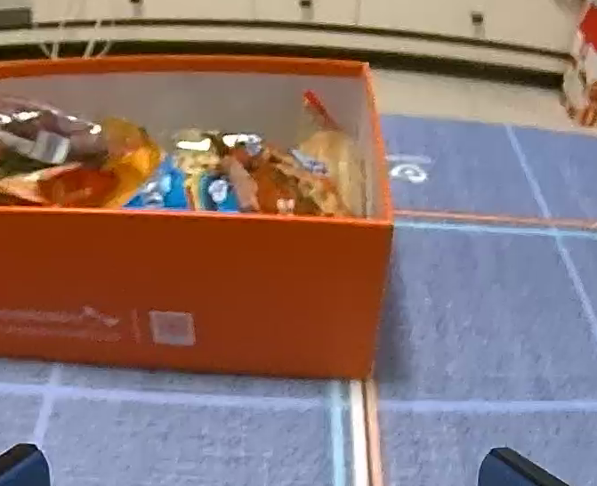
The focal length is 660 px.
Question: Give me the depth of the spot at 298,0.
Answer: 57.8in

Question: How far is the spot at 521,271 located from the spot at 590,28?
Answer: 46.6in

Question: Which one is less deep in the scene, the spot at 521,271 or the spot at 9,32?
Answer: The spot at 521,271

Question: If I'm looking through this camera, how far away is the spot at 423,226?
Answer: 17.6in

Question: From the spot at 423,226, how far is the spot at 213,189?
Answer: 6.9in

